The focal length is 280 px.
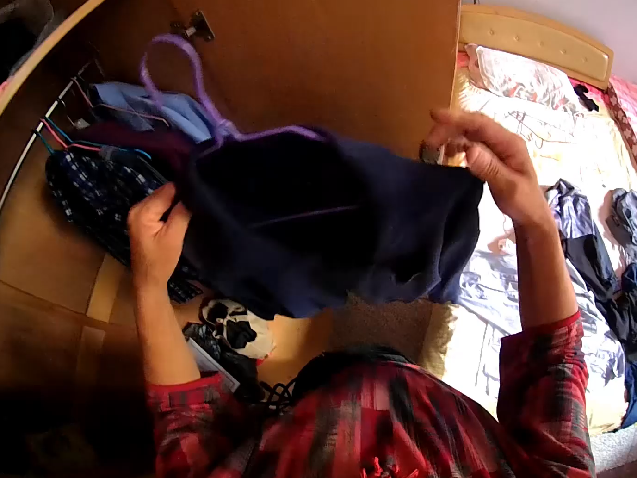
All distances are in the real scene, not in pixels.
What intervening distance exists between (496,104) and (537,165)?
0.417 metres

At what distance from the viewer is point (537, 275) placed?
0.224 meters

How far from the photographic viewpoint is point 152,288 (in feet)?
0.796

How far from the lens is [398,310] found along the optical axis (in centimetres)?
130.1

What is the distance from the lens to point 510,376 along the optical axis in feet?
0.872

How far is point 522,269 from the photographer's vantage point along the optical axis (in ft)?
0.829

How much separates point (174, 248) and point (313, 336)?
1134 millimetres

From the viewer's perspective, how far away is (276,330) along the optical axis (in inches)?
50.85

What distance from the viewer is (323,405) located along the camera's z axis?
296 mm

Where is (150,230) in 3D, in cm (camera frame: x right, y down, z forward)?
(-15.7, -0.8, 23.1)

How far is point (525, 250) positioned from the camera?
0.236 m

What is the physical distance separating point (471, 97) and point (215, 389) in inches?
62.67

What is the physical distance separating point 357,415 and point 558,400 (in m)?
0.222

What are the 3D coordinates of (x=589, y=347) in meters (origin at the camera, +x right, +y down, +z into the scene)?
(0.937, 0.391, 0.591)

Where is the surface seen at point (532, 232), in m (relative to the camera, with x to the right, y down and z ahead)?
(0.203, -0.006, 0.215)

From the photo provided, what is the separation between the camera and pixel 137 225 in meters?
0.223

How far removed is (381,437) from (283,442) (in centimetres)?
9.9
